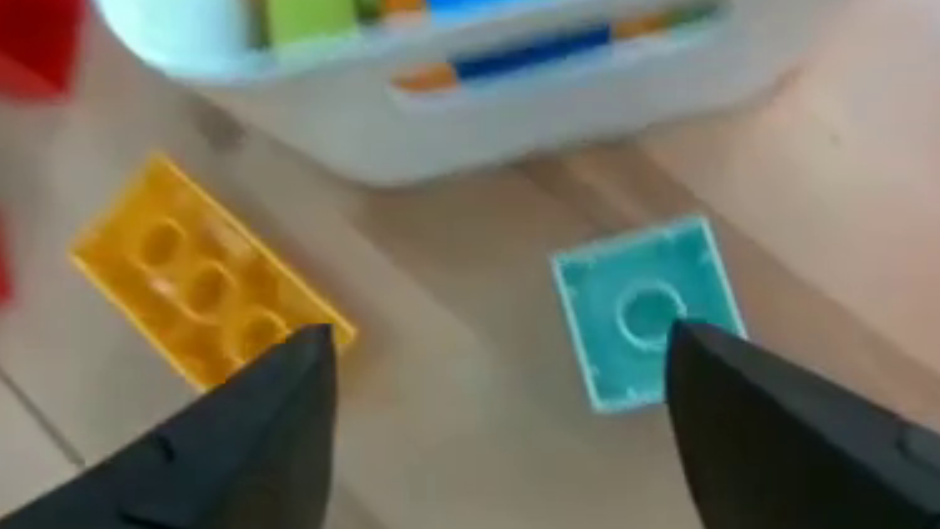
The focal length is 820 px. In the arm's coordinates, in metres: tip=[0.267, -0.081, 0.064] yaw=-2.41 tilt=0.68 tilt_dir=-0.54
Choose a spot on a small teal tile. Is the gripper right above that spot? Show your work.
Small teal tile: pixel (645, 312)
Going straight down, the gripper lands at: (566, 406)
Error right in the image ≈ 0.017 m
Error up in the image ≈ 0.018 m
Image right, in the arm's axes = (cos(yaw), sin(yaw)) = (cos(-2.41), sin(-2.41)) = (-0.744, -0.668)
Image up, in the arm's axes = (-sin(yaw), cos(yaw)) = (0.668, -0.744)
Move = error right × image right + error up × image up = 0.017 × (-0.744, -0.668) + 0.018 × (0.668, -0.744) = (-0.001, -0.025) m
New position = tip + move = (0.267, -0.081) + (-0.001, -0.025) = (0.266, -0.106) m
Length of the move = √((-0.001)² + (-0.025)²) = 0.025 m
Lined up (within 0.02 m)? 0.025 ≥ 0.02, so no
